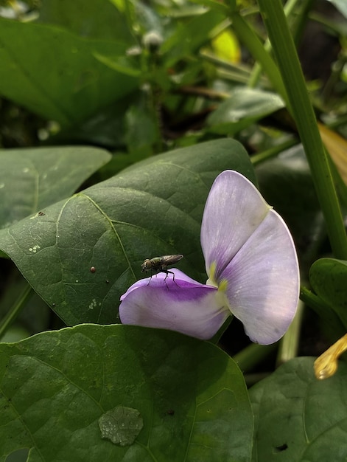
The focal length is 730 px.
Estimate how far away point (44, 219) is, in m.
0.134
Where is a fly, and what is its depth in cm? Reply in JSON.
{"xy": [160, 265], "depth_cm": 12.3}
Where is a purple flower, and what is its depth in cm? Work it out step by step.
Position in the image: (230, 272)
Endpoints: (155, 327), (283, 221)
Size in pixels = √((283 − 155)² + (327 − 221)²) = 166 px
True size ≈ 2.7 cm
Depth = focal length × true size / size in pixels = 730 × 2.7 / 166 = 11.9 cm
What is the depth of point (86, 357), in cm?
12.1
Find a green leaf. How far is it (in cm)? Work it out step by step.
Position in the image: (242, 110)
Endpoints: (208, 125), (278, 95)
Size in pixels = √((278 − 208)² + (125 − 95)²) = 76 px
True size ≈ 1.9 cm
Depth = focal length × true size / size in pixels = 730 × 1.9 / 76 = 18.2 cm
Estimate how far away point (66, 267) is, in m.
0.128
